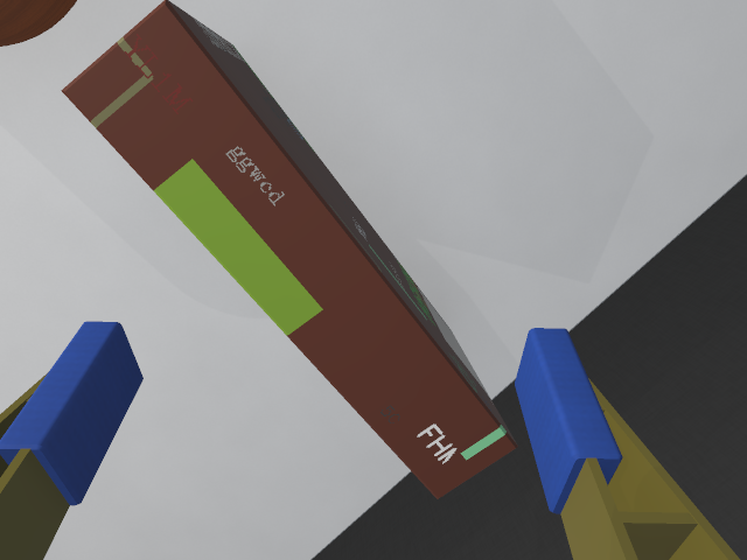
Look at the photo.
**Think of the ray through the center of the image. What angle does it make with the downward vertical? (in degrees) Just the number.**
20

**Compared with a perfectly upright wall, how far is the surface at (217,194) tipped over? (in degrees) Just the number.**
90

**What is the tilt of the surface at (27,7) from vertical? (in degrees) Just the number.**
3

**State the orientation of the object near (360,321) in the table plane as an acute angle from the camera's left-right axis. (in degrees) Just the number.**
54

